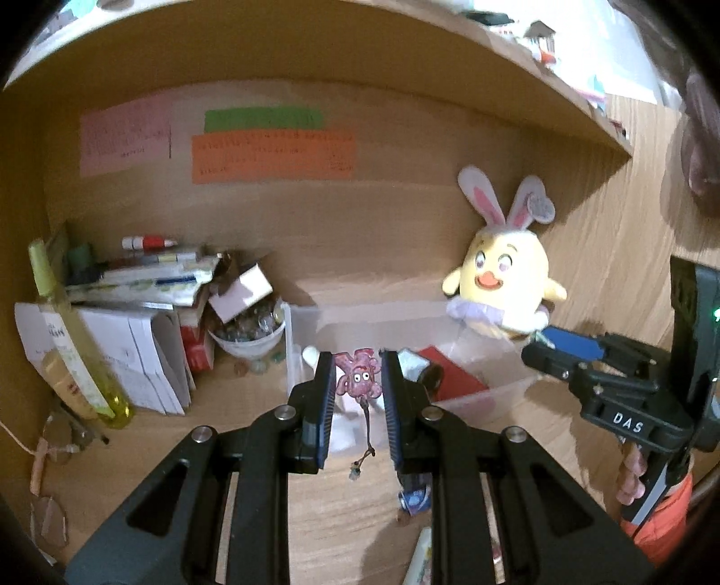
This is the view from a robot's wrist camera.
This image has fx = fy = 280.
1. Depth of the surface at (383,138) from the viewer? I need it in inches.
about 12.8 in
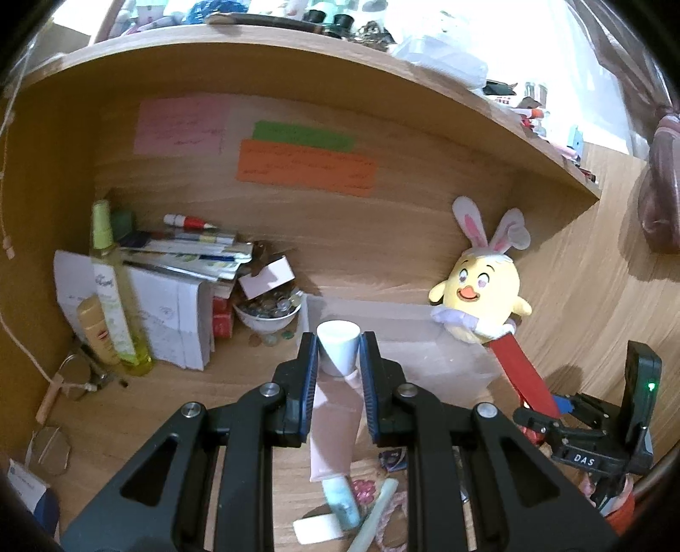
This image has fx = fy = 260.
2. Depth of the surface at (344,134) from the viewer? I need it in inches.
about 13.7 in
